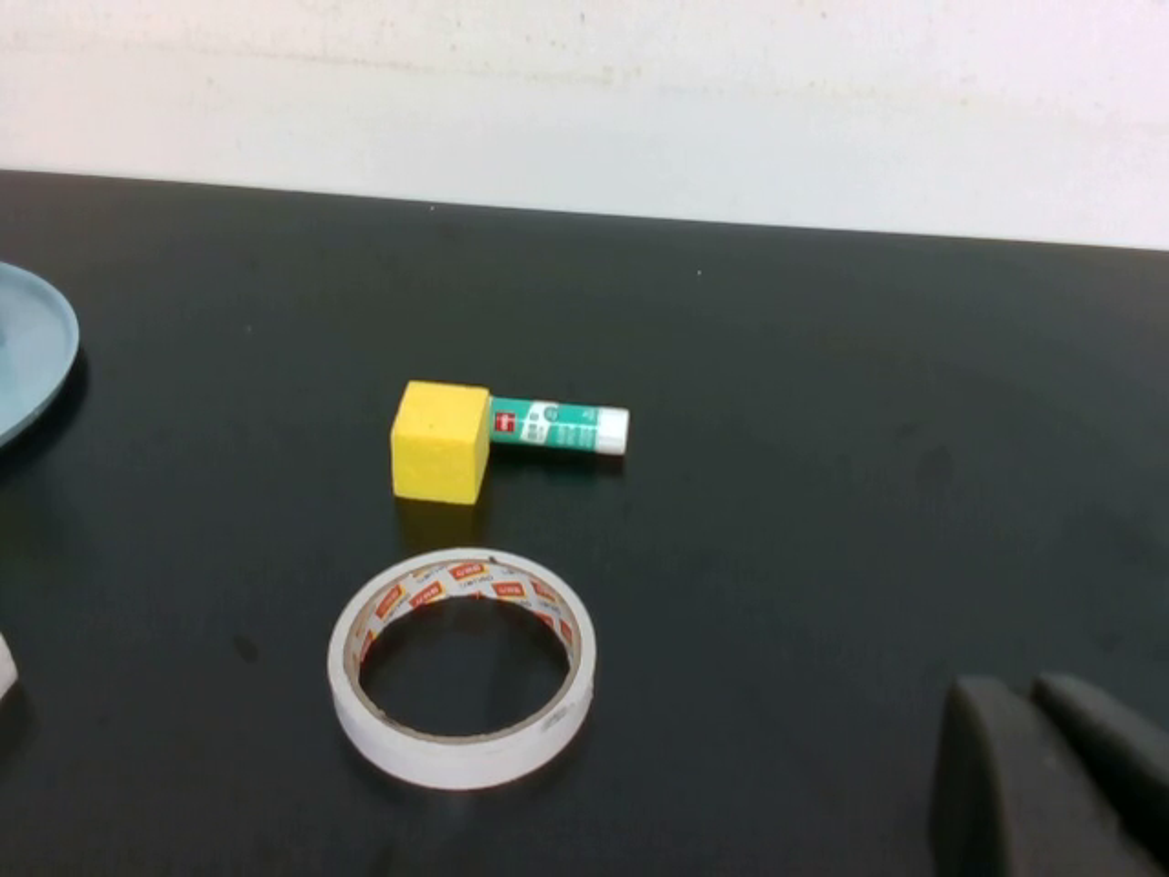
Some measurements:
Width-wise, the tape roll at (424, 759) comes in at 95 mm.
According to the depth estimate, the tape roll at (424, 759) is 376 mm from the camera.
